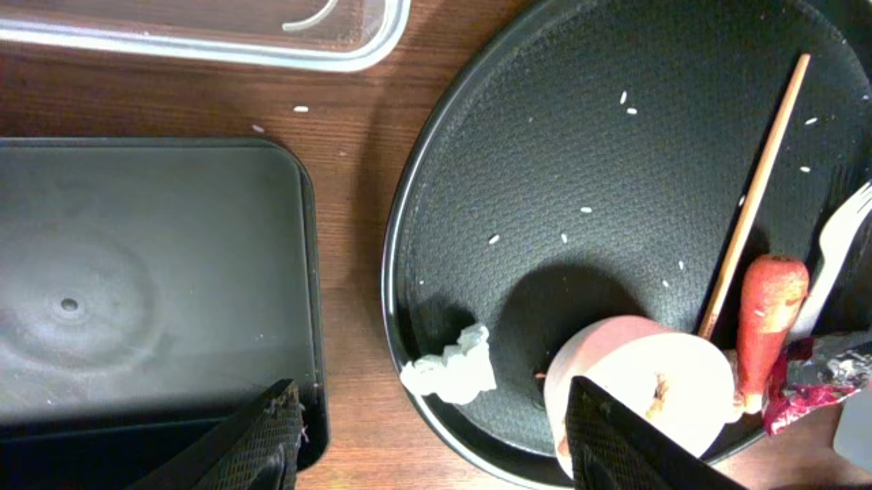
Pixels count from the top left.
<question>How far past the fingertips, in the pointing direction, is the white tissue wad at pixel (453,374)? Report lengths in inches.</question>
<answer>about 5.0 inches</answer>
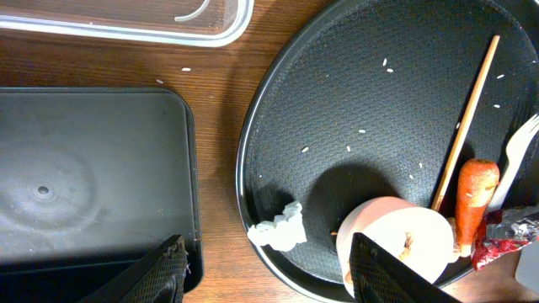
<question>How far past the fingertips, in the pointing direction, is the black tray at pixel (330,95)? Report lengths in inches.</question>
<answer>about 6.9 inches</answer>
